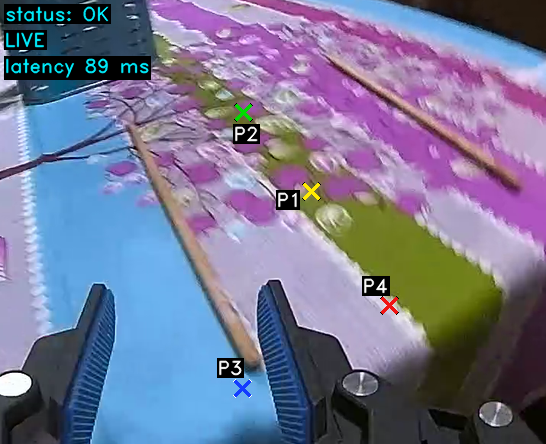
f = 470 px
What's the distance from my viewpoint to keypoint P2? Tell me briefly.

Approximately 34.3 cm.

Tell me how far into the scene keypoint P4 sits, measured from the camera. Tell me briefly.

Somewhere near 19.3 cm.

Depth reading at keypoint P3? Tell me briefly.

About 16.7 cm from the camera.

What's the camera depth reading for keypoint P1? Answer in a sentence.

That's 25.9 cm.

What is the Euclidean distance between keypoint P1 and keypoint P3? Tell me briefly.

Somewhere around 12.5 cm.

